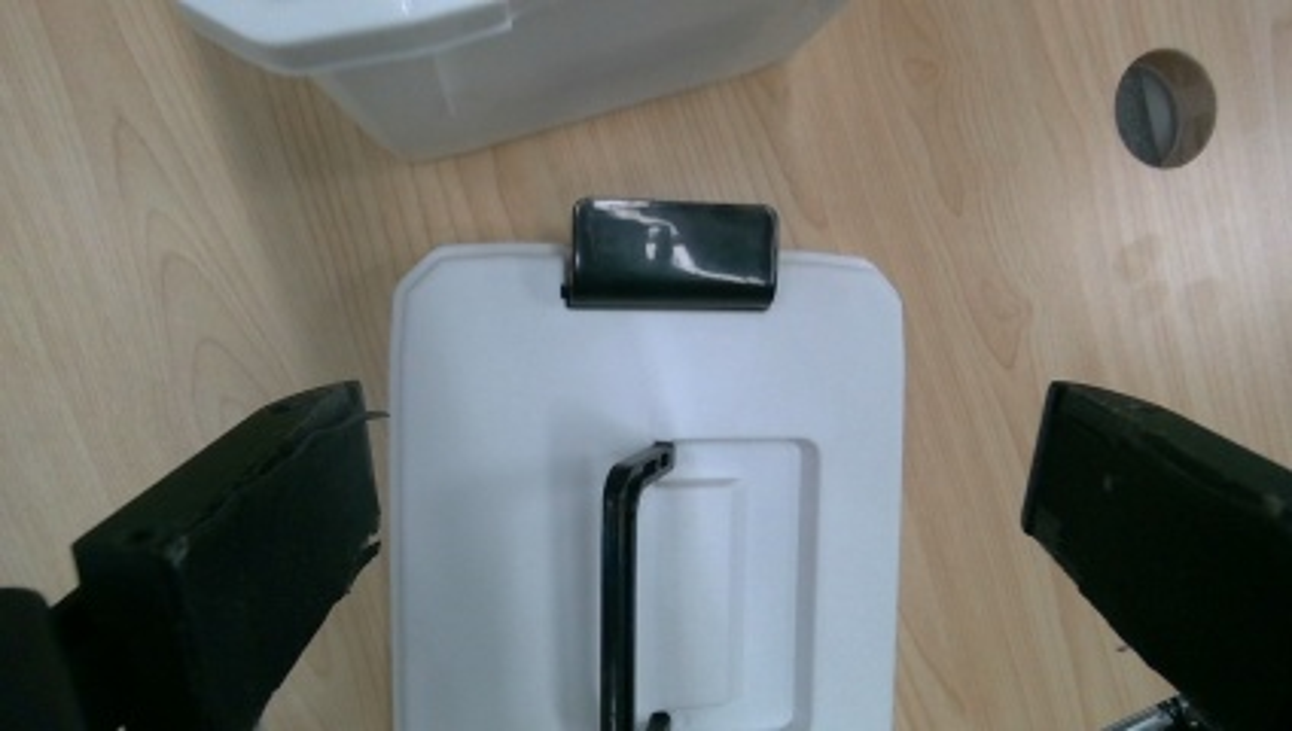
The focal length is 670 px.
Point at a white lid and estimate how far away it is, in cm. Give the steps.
Location: (303, 38)
Edges: (208, 36), (473, 36)
Apparent size = 473 - 208 = 265 px
True size: about 4.1 cm
Distance from the camera = focal length * true size / apparent size = 670 * 4.1 / 265 = 10.4 cm
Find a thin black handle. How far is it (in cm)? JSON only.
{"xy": [647, 464], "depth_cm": 19.6}
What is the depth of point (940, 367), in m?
0.27
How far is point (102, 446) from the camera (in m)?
0.22
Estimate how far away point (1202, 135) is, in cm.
28.0
